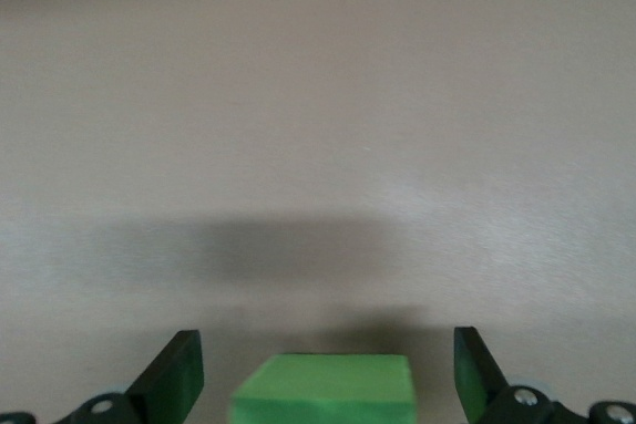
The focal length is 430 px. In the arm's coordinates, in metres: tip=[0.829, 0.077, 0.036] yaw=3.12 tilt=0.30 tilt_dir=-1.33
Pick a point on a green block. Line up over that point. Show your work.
Green block: pixel (301, 397)
Where the gripper would land: (340, 319)
Offset right in the image ≈ -0.005 m
Offset up in the image ≈ -0.015 m
Image right, in the arm's axes = (cos(yaw), sin(yaw)) = (cos(3.12), sin(3.12)) = (-1.000, 0.022)
Image up, in the arm's axes = (-sin(yaw), cos(yaw)) = (-0.022, -1.000)
Move = offset right × image right + offset up × image up = -0.005 × (-1.000, 0.022) + (-0.015) × (-0.022, -1.000) = (0.005, 0.015) m
New position = tip + move = (0.829, 0.077) + (0.005, 0.015) = (0.834, 0.092) m
Length of the move = √(0.005² + 0.015²) = 0.016 m
Lined up to begin with (within 0.02 m)? 0.016 < 0.02, so yes
